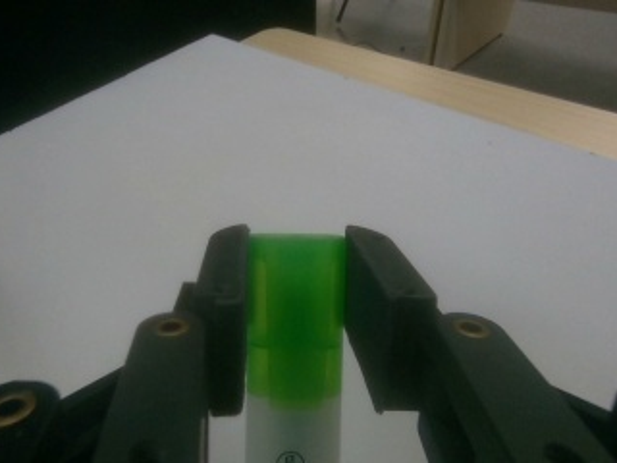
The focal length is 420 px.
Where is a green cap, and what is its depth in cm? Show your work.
Pixel: (295, 261)
Opposite edges: (293, 408), (298, 236)
Size in the image = √((298 − 293)² + (408 − 236)²) = 172 px
True size ≈ 3.8 cm
Depth = focal length × true size ÷ size in the image = 420 × 3.8 ÷ 172 = 9.3 cm
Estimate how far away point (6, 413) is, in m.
0.057
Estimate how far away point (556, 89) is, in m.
1.454
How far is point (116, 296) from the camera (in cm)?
24.0
